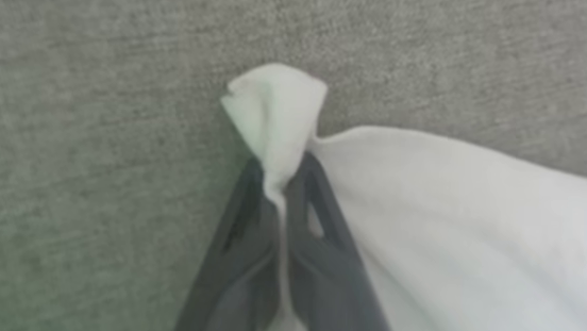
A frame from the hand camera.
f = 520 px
### need distance the point at x=164, y=3 to the point at x=318, y=19
Give it in cm.
Straight line: 2.5 centimetres.

### How much is the distance from the point at x=154, y=326 to the point at x=195, y=166 (cm)?
Best guess: 2.6 centimetres.

### Length of the straight line joining the point at x=137, y=146 and the point at x=28, y=194 (cm)?
About 1.7 centimetres, straight-line.

### What depth does the camera see the point at x=220, y=60 at (cm)?
It's roughly 8.4 centimetres from the lens.

